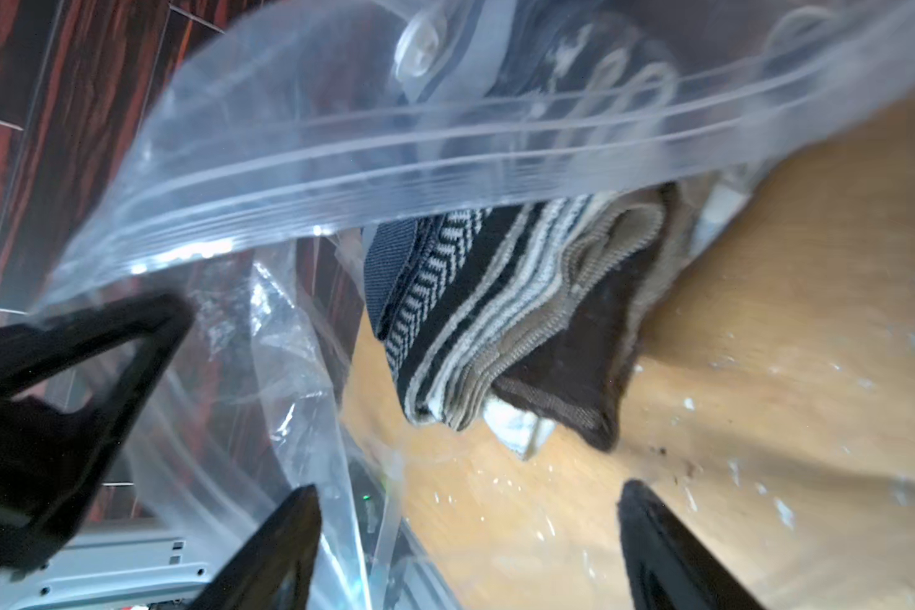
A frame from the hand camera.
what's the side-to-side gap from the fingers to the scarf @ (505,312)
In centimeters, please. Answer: right by 2.7
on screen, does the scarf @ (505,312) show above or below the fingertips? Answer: above
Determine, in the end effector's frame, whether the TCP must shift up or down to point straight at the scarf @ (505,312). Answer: down
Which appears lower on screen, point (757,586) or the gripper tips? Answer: point (757,586)
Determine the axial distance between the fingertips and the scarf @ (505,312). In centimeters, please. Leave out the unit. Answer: 13.1
